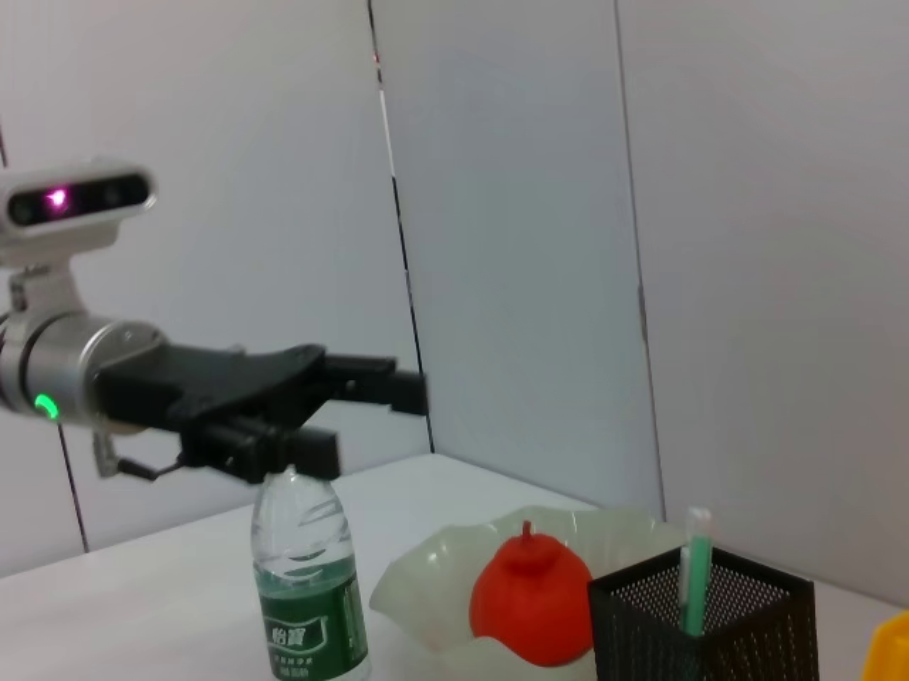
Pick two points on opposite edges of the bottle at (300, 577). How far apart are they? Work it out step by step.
True span ≈ 5.7 cm
Endpoints: (257, 584), (356, 569)
Span in the image = √((356 − 257)² + (584 − 569)²) = 100 px
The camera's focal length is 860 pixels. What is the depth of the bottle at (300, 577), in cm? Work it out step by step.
Depth = focal length × true span / span in the image = 860 × 5.7 / 100 = 49.0 cm
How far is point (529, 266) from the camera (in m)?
0.828
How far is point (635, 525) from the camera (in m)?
0.623
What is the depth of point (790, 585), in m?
0.386
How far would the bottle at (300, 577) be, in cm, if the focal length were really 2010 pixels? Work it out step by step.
Depth = focal length × true span / span in the image = 2010 × 5.7 / 100 = 114.6 cm
